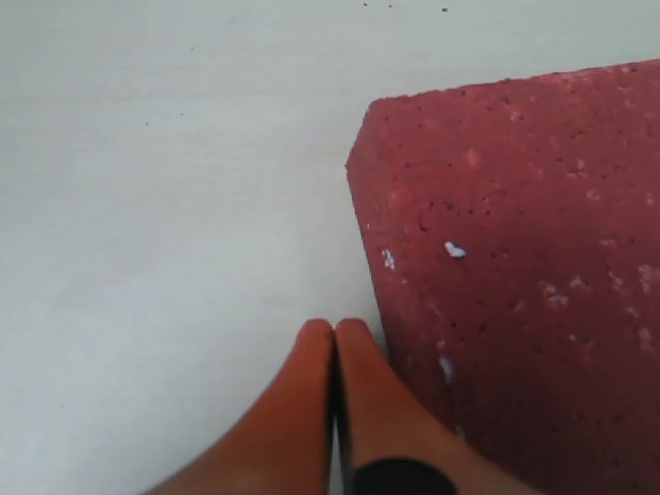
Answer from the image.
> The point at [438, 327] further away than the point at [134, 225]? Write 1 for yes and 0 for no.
0
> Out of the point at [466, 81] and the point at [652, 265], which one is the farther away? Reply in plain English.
The point at [466, 81] is the more distant one.
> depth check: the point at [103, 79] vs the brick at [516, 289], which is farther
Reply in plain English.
The point at [103, 79] is more distant.
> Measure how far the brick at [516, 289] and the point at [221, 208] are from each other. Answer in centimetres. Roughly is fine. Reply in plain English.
Looks like 9 cm.
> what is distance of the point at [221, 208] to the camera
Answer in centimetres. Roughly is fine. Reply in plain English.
It's about 16 cm away.
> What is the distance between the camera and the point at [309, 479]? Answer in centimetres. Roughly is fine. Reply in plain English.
Roughly 6 cm from the viewpoint.
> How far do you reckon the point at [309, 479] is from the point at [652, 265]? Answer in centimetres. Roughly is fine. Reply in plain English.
Straight line: 10 cm.
